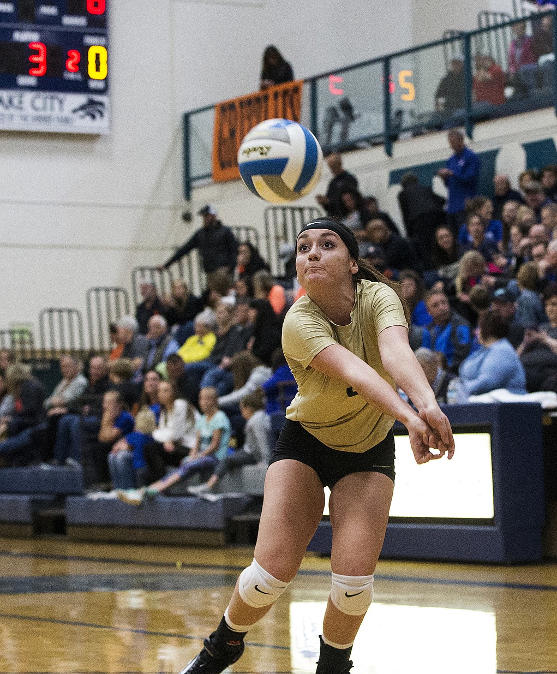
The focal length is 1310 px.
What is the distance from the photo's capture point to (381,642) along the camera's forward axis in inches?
254

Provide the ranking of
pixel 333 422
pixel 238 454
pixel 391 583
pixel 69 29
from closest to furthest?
pixel 333 422, pixel 391 583, pixel 238 454, pixel 69 29

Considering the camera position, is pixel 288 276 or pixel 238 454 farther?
pixel 288 276

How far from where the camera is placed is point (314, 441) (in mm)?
4874

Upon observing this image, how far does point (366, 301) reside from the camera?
486cm

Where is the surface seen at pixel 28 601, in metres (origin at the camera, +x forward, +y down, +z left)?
(8.58, 1.73, 1.64)

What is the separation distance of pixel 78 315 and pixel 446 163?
23.0ft

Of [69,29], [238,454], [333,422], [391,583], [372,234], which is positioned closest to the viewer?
[333,422]

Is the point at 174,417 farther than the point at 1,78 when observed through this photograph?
No

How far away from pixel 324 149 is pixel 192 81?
13.4ft

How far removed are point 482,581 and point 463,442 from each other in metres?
1.46

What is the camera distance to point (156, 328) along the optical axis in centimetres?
1705

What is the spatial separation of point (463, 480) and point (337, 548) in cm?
574

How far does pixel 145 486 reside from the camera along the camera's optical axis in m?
13.6

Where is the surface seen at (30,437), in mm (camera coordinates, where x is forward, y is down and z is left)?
(16017, 1233, 3032)

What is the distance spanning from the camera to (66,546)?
13.6 meters

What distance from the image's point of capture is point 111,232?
72.6 ft

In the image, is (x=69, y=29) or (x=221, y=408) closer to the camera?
(x=221, y=408)

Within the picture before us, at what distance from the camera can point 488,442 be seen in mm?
10129

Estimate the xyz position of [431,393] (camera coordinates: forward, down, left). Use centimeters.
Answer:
(427, 18, -50)

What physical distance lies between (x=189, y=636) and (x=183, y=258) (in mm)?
15578

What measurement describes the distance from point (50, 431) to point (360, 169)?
21.4 ft

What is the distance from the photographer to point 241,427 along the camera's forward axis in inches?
528
